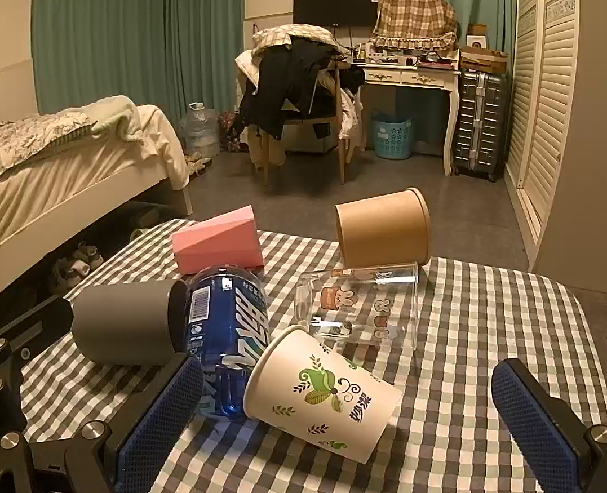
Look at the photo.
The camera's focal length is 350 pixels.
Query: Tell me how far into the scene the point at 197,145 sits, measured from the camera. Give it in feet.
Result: 8.7 ft
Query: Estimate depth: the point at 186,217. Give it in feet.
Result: 5.8 ft
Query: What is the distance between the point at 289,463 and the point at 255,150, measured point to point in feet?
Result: 6.7 ft
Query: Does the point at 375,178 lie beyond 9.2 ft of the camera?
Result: no
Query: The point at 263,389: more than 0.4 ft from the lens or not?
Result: yes
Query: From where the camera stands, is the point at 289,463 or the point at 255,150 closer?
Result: the point at 289,463
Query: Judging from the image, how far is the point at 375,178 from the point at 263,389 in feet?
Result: 6.7 ft
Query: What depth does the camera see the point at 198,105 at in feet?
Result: 8.6 ft
